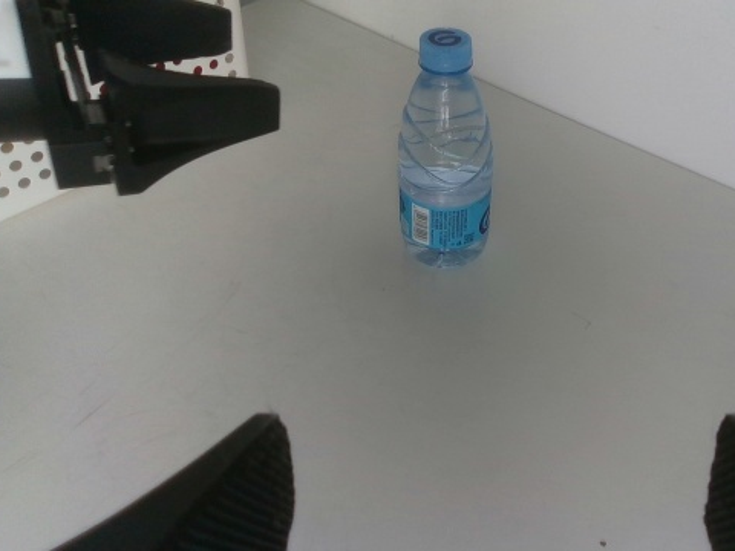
Operator: In gripper-forward terms, how far away is the bottle at (443, 143) from the tips? Use cm. Just the number.
Robot: 34.9
Operator: State the lateral offset of the bottle at (443, 143) with respect to the gripper tips. Use cm. Just the number. Positive means left.
Robot: 2.5
